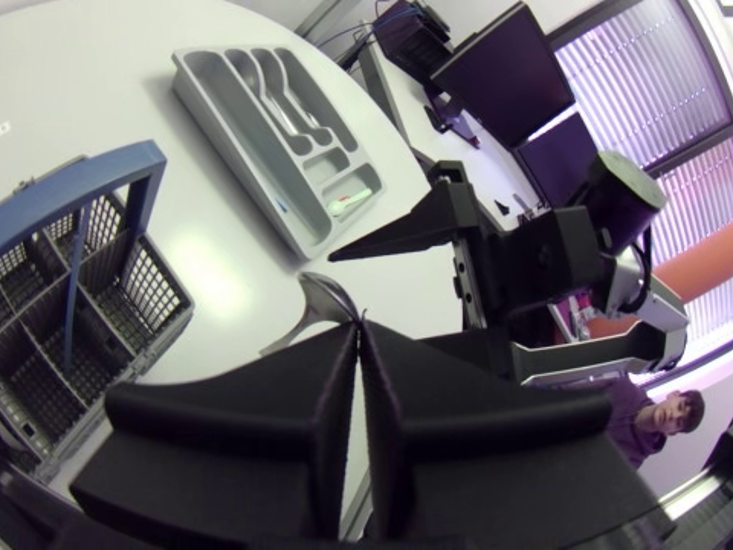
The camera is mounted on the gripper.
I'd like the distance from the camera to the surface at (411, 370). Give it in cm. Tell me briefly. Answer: The estimated depth of the surface at (411, 370) from the camera is 6.3 centimeters.
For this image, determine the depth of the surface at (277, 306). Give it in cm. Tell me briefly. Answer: The distance between the lens and the surface at (277, 306) is 41.3 centimeters.
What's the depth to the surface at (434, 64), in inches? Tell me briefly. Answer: From the lens, the surface at (434, 64) is about 46.4 inches away.
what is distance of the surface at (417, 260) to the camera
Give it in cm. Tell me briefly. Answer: In camera coordinates, the surface at (417, 260) has a depth of 68.7 centimeters.
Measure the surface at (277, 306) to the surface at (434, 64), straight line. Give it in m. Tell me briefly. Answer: The distance from the surface at (277, 306) to the surface at (434, 64) is 1.221 meters.
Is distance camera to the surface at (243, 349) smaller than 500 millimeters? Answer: Yes
